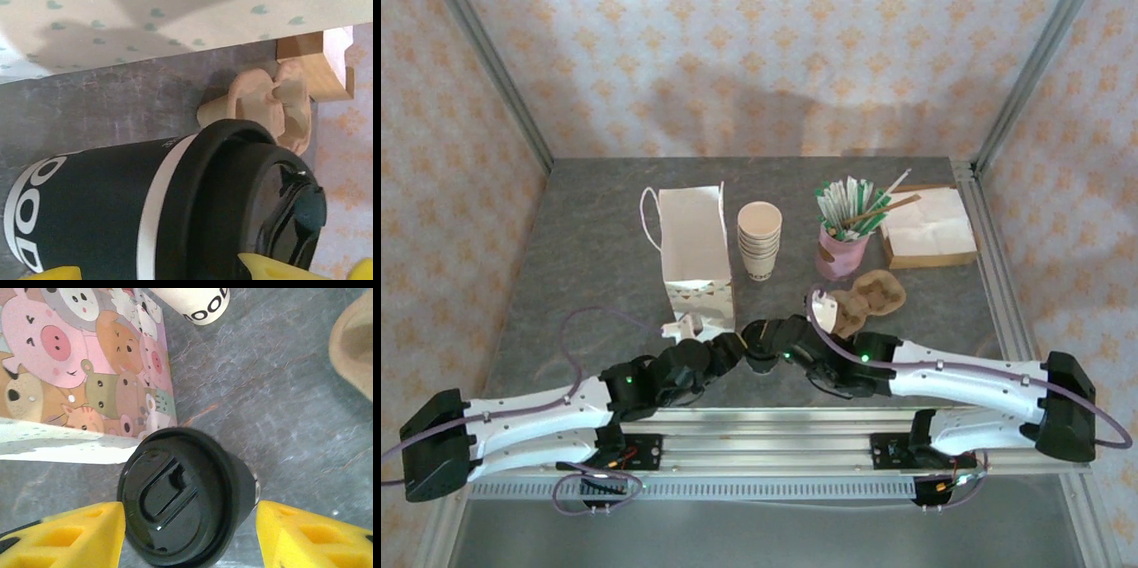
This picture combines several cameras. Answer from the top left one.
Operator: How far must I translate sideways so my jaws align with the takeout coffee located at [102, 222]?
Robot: Around 18 millimeters left.
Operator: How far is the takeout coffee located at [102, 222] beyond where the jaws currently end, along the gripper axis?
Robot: About 25 millimeters along the axis.
